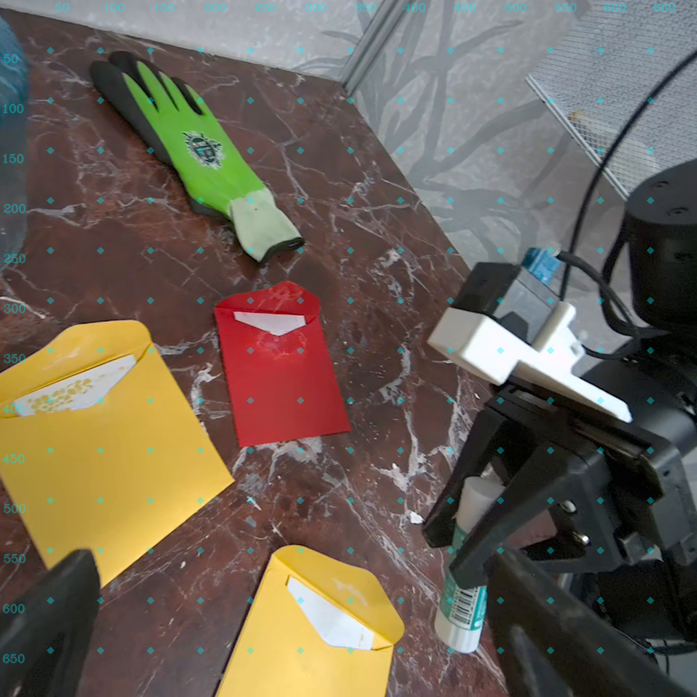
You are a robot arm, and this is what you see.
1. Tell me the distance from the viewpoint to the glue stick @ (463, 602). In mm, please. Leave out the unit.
206
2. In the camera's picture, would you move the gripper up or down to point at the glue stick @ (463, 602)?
down
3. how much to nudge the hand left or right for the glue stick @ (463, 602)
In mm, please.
right 91
